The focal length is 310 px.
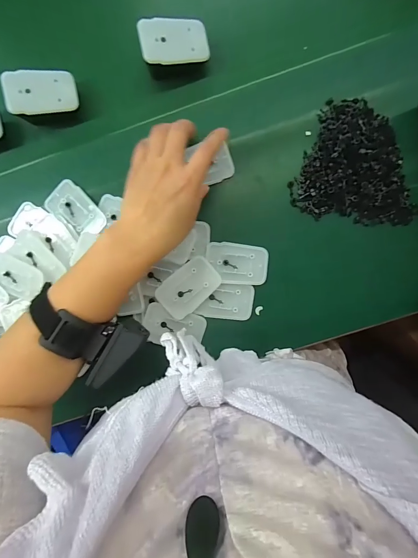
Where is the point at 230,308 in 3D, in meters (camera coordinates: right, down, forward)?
(0.025, 0.033, 0.356)

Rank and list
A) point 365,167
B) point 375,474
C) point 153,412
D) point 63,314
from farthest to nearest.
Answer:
point 365,167, point 63,314, point 153,412, point 375,474

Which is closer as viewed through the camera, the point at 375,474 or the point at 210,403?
the point at 375,474

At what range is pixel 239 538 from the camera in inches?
5.91

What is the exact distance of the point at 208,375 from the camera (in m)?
0.210

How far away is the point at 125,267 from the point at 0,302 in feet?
0.577

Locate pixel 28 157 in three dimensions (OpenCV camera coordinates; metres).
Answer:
(-0.210, -0.142, 0.361)

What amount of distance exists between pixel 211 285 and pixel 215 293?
1.2 cm

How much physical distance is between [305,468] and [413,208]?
30.1cm

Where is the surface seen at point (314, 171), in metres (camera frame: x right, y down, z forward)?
(0.114, -0.117, 0.335)

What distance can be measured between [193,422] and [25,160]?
348 mm

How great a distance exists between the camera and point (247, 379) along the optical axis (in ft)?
0.748

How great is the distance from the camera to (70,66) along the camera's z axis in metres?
0.590

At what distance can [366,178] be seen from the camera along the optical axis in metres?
0.331

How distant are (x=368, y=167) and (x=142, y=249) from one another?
251 millimetres

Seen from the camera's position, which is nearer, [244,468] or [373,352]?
[244,468]

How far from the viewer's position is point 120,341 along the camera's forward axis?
11.15 inches

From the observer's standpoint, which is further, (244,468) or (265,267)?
(265,267)

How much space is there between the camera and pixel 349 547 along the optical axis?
14.7 centimetres

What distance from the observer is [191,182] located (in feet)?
0.923

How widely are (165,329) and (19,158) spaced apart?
0.851ft

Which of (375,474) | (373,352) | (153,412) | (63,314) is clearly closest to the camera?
(375,474)

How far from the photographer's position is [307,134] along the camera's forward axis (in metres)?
0.340
